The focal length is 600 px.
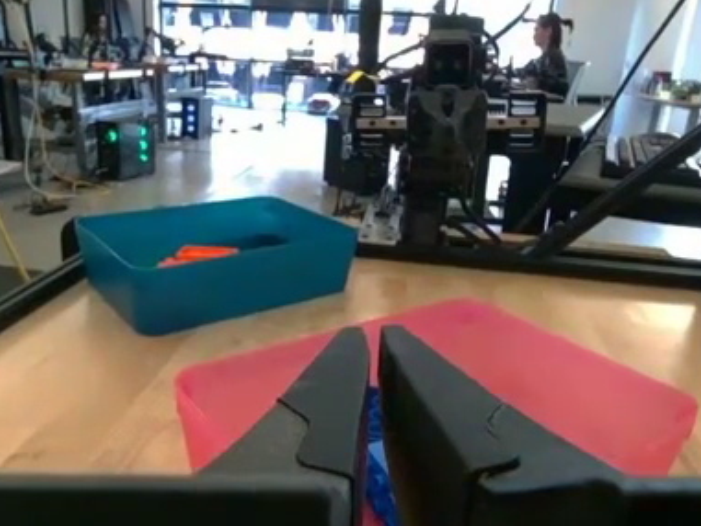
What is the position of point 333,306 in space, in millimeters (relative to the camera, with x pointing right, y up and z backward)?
(-18, -44, -611)

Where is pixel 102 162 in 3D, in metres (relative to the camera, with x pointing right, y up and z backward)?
(-1.990, 0.803, -4.655)

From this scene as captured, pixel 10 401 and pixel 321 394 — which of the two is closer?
pixel 321 394

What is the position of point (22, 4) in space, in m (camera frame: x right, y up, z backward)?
(-2.260, 1.785, -3.954)

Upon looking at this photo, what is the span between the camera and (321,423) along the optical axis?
7.0 cm

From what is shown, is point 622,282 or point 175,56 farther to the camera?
point 175,56

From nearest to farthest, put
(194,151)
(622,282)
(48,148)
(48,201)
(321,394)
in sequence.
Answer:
(321,394), (622,282), (48,201), (48,148), (194,151)

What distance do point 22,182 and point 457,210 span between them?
4.386m

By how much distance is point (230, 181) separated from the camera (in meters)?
4.567

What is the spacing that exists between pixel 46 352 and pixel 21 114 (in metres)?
4.650

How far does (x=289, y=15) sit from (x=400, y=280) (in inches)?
181.09

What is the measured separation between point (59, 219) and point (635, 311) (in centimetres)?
363.8

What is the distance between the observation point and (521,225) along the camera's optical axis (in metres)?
1.020

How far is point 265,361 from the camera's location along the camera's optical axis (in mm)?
374

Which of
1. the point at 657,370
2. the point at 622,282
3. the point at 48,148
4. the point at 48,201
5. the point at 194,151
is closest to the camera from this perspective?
the point at 657,370

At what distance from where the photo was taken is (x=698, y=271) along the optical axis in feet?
2.455

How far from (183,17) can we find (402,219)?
4744 millimetres

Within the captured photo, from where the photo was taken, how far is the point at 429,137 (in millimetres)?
562

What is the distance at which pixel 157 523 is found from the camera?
0.035 metres

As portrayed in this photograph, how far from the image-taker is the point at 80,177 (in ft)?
14.732

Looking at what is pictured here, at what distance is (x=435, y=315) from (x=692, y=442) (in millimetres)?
198

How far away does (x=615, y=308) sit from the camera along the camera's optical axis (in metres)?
0.661
